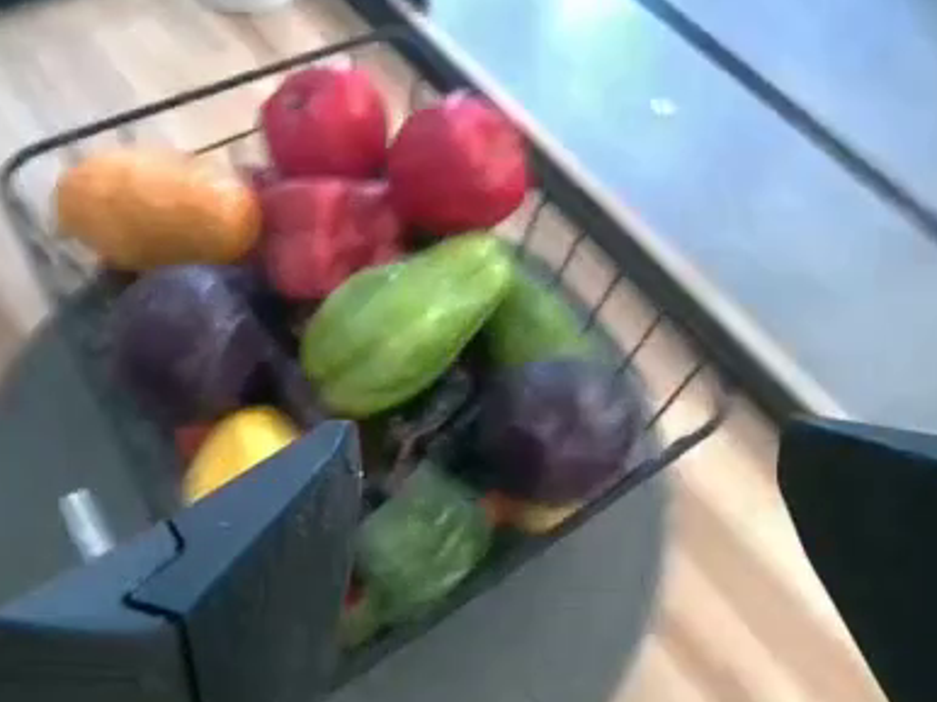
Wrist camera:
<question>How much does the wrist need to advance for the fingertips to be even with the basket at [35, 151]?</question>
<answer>27.3 centimeters</answer>
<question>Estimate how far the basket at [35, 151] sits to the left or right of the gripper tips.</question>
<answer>22.7 centimeters left</answer>
